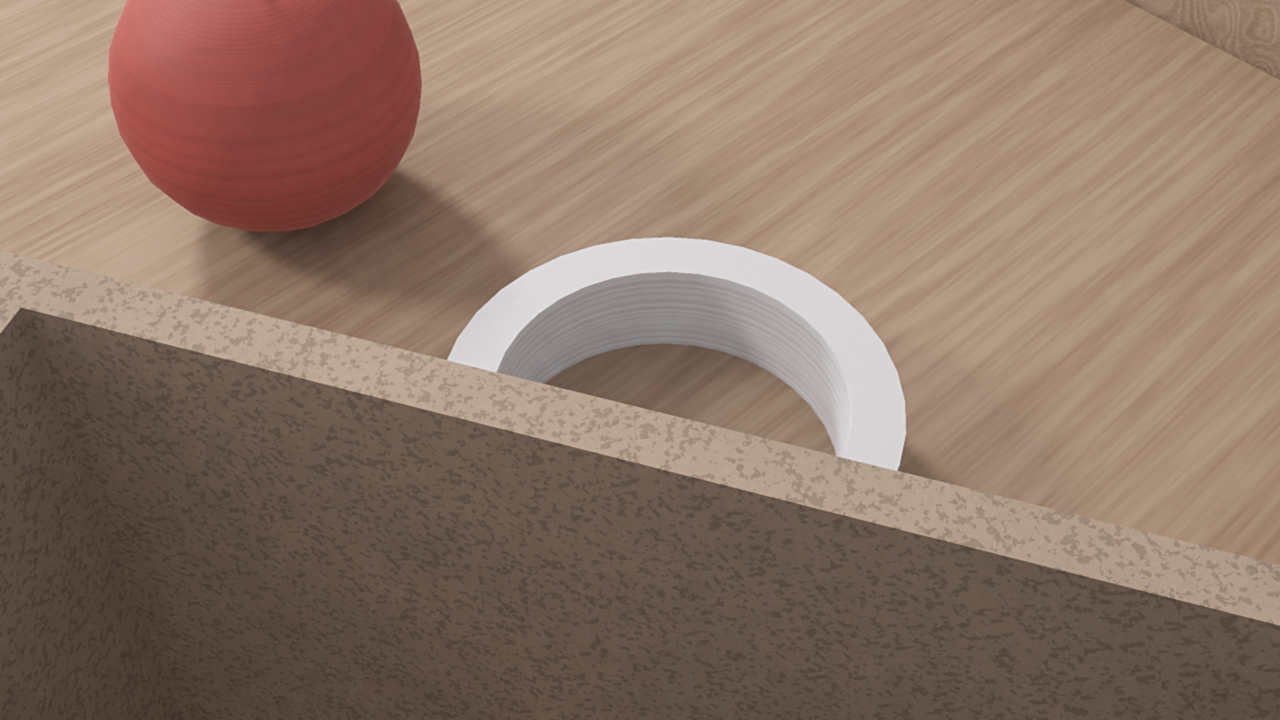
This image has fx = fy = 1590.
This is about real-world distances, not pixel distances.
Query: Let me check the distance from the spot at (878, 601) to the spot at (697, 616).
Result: 2.8 centimeters
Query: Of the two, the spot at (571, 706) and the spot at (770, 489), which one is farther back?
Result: The spot at (571, 706)
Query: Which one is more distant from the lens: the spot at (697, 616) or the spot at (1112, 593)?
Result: The spot at (697, 616)
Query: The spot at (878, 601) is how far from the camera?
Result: 20.7 centimeters
